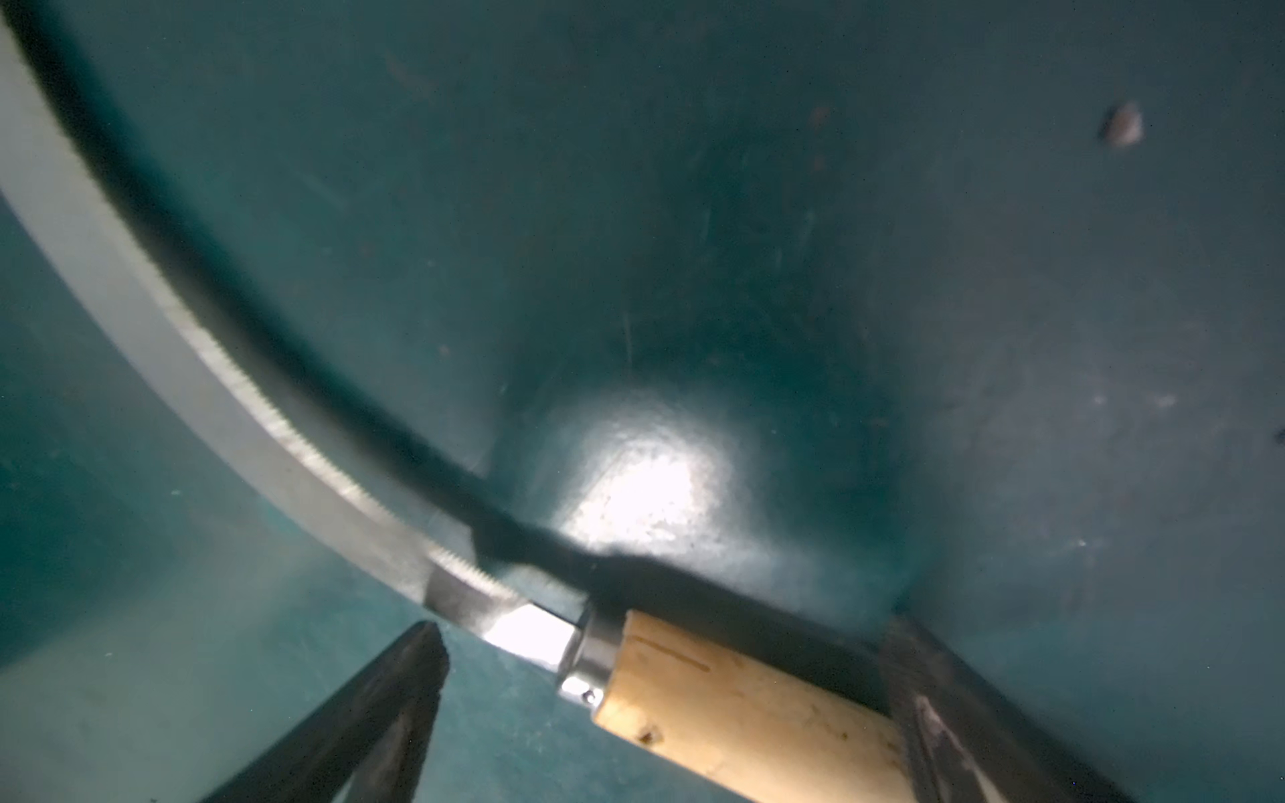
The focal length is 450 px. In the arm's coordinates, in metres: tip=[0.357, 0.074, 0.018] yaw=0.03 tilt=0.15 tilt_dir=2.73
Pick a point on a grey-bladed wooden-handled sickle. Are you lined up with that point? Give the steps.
Grey-bladed wooden-handled sickle: pixel (778, 740)
Spot straight below the gripper: (647, 654)
Gap right in the image ≈ 0.027 m
Gap up in the image ≈ -0.005 m
Image right, in the arm's axes = (cos(yaw), sin(yaw)) = (cos(0.03), sin(0.03)) = (1.000, 0.030)
Image up, in the arm's axes = (-sin(yaw), cos(yaw)) = (-0.030, 1.000)
Move = gap right · image right + gap up · image up = 0.027 · (1.000, 0.030) + (-0.005) · (-0.030, 1.000) = (0.027, -0.004) m
Goal = tip + move = (0.357, 0.074) + (0.027, -0.004) = (0.384, 0.070) m
Length of the move = √(0.027² + (-0.004)²) = 0.027 m
Lined up (within 0.02 m)? 0.027 ≥ 0.02, so no
